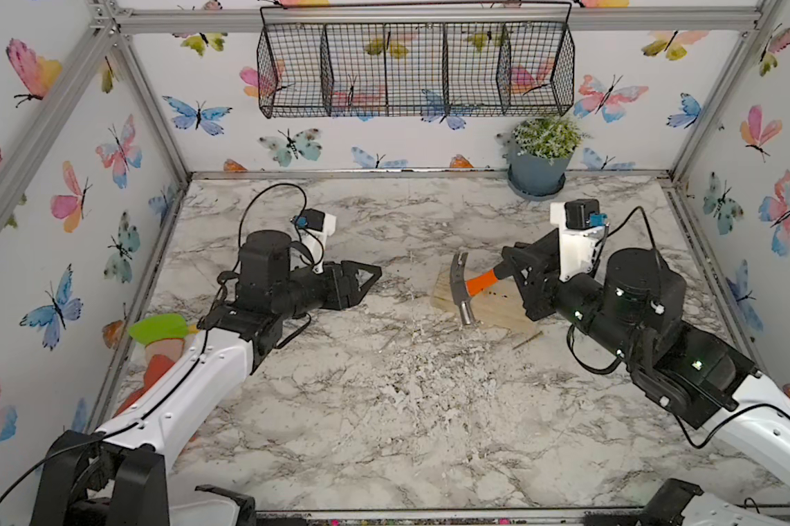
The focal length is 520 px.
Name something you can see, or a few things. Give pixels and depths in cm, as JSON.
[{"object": "blue pot green plant", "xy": [538, 150], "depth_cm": 109.9}]
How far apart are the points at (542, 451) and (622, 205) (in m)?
0.594
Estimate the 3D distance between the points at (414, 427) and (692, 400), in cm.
48.6
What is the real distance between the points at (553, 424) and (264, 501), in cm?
47.6
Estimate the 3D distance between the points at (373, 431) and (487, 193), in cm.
58.9
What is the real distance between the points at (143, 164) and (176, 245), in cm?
18.6
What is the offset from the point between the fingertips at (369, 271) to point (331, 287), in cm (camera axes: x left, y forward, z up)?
4.7, -9.4, -1.4
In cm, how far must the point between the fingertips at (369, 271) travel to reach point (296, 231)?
14.9
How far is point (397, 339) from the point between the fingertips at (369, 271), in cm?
20.3
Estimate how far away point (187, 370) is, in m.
0.530
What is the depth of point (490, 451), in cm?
84.5
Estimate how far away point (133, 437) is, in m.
0.451
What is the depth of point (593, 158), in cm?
125.3
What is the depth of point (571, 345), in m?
0.623
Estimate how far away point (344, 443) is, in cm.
85.1
